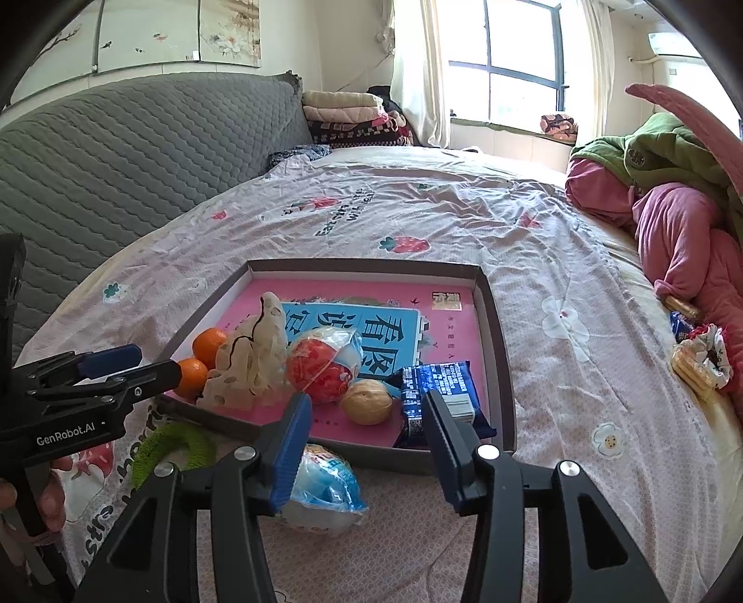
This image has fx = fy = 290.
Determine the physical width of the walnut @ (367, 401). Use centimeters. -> Just about 3.5 centimeters.
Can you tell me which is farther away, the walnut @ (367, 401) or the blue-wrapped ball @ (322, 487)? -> The walnut is further.
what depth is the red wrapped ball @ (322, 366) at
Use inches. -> Approximately 7.1 inches.
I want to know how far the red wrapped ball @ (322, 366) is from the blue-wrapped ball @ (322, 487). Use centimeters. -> 8.1 centimeters
